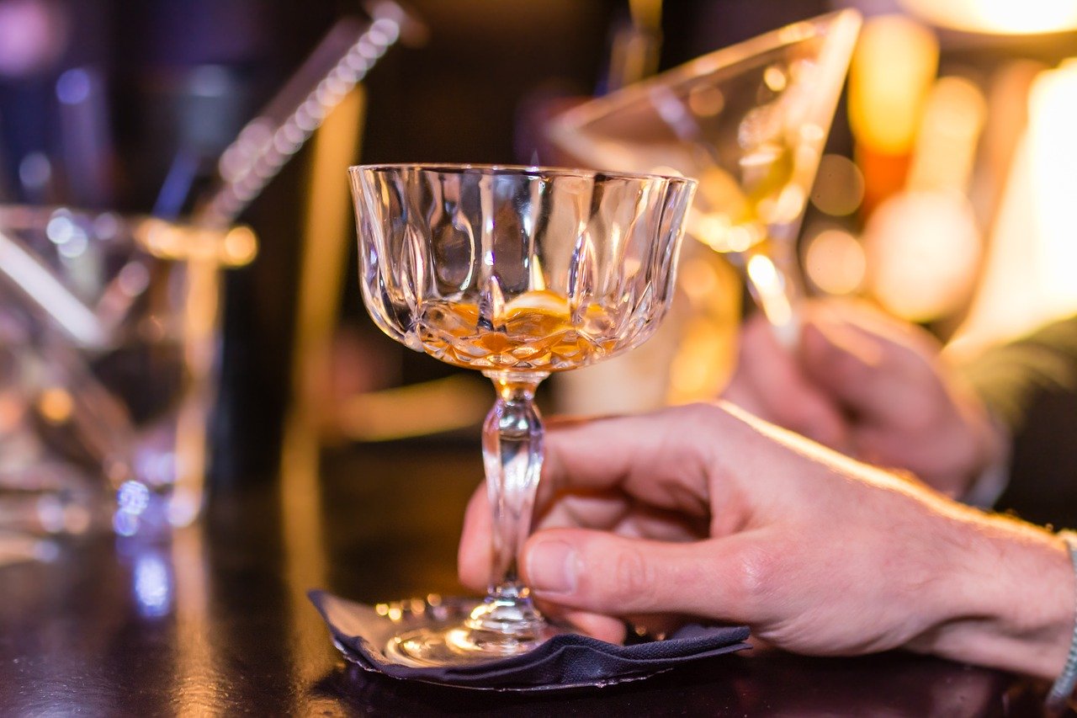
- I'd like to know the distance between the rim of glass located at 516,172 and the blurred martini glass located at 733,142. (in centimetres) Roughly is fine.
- Roughly 30 centimeters.
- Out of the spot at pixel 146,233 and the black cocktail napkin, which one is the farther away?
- The spot at pixel 146,233.
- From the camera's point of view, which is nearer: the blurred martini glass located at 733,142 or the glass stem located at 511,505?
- The glass stem.
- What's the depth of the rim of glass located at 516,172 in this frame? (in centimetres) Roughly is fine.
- Roughly 46 centimeters.
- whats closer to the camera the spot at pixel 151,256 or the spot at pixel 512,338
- The spot at pixel 512,338.
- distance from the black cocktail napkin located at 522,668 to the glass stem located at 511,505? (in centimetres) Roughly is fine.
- Roughly 6 centimeters.
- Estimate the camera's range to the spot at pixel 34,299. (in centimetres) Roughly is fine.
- Roughly 68 centimeters.
